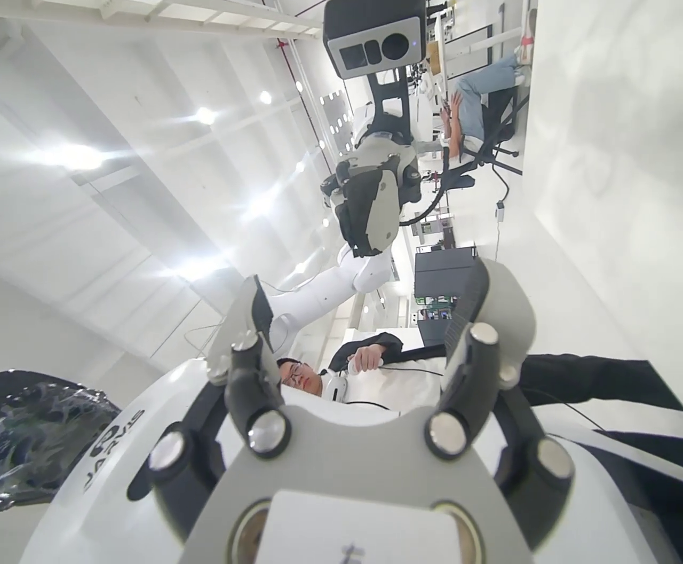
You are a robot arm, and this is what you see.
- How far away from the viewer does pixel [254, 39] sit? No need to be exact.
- 540 cm
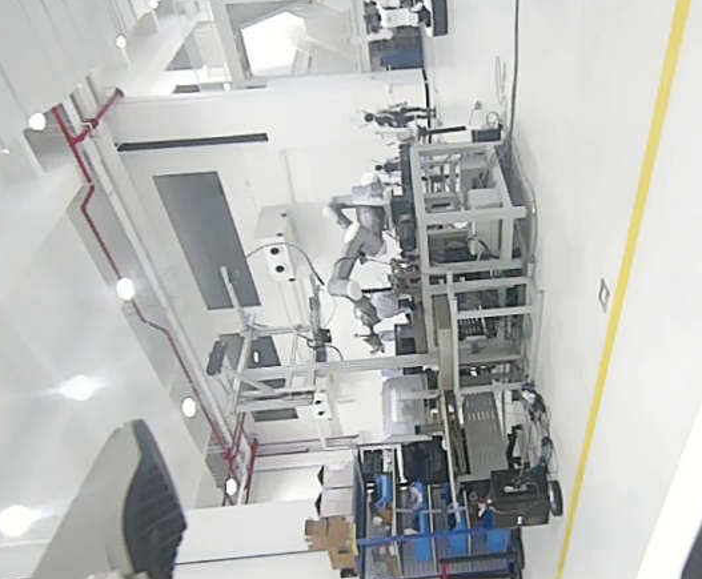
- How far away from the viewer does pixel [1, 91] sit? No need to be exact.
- 419 cm
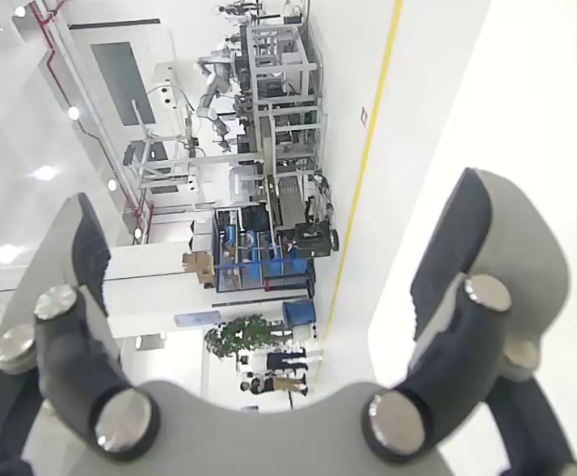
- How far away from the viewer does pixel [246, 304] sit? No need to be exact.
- 611 cm
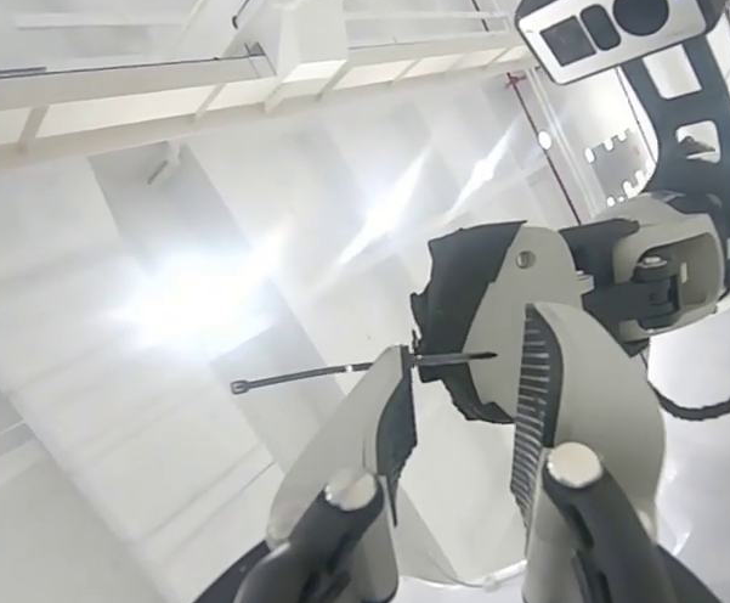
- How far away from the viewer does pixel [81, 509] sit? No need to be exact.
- 461 cm
